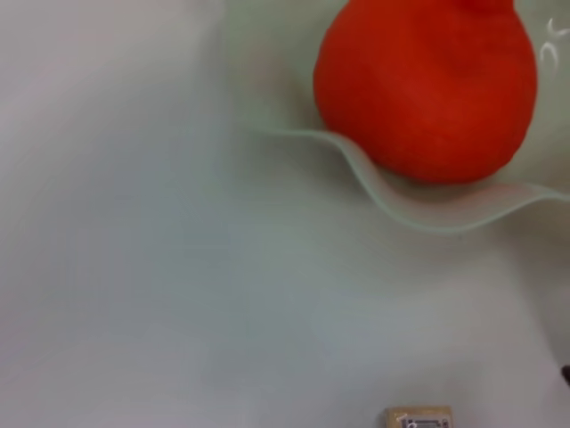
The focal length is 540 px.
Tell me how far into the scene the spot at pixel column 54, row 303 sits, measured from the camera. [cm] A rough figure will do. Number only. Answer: 21
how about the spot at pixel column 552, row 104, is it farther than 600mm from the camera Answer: no
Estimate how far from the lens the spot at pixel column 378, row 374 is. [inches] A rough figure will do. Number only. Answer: 8
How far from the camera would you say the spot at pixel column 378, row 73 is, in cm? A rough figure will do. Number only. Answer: 19
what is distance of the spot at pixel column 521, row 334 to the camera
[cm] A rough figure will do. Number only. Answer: 21
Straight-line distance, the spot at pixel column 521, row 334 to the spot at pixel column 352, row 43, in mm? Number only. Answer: 128
